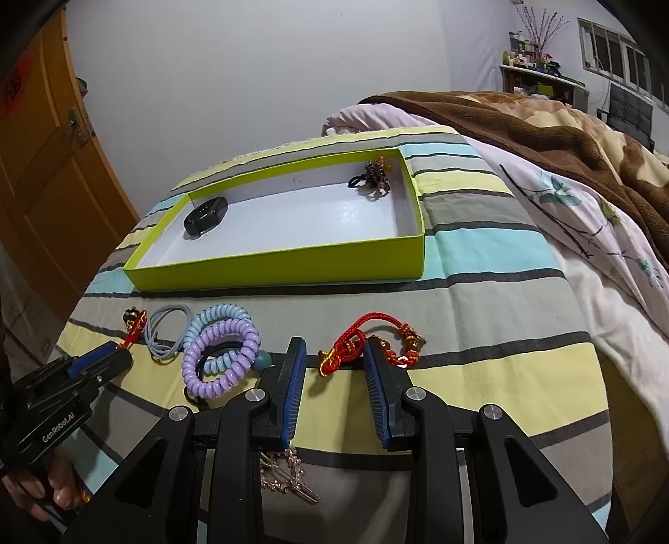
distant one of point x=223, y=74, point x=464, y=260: Point x=223, y=74
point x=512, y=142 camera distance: 40.7 cm
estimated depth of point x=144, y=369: 15.3 cm
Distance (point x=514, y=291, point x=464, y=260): 4.2 cm
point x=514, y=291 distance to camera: 13.2 cm
